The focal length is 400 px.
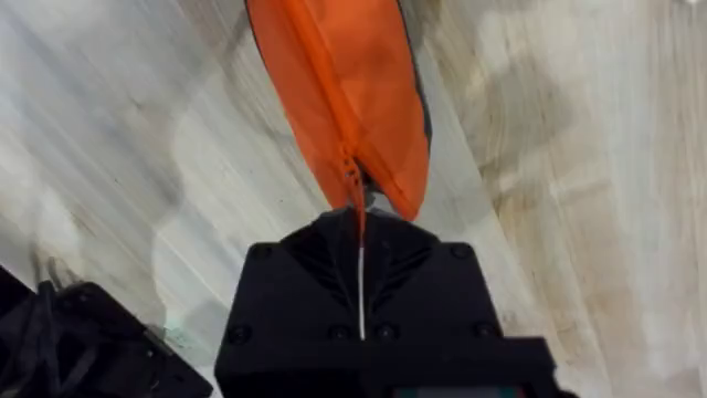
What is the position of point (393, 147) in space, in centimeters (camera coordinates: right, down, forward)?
(1.8, -2.4, 21.0)

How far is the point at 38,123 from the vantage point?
1.025 feet

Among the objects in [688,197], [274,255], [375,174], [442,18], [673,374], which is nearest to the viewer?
[274,255]

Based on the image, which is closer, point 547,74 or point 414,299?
point 414,299

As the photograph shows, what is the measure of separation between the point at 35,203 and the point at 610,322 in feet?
1.812

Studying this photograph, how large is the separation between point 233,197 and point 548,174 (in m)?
0.258

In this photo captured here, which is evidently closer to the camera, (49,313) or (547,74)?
(547,74)

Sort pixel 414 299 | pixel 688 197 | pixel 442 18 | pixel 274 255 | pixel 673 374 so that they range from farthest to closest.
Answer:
pixel 673 374 > pixel 688 197 > pixel 442 18 > pixel 274 255 > pixel 414 299

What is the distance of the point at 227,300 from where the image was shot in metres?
0.409

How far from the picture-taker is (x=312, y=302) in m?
0.137

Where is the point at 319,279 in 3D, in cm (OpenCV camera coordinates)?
(-1.4, 3.2, 15.1)

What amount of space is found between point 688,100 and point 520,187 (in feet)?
0.415

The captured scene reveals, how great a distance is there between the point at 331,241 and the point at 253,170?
17.4 centimetres

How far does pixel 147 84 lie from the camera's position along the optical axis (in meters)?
0.293

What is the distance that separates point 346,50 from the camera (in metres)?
0.189

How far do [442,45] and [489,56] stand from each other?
34 millimetres

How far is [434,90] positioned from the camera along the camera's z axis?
288 mm

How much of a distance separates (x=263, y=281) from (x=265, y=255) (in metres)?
0.016

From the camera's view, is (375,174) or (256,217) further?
(256,217)

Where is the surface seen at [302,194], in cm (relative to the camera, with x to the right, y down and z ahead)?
(-4.7, 0.1, 33.8)

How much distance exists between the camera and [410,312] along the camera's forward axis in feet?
0.422

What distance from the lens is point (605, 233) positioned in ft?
1.144

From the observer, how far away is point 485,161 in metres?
0.316
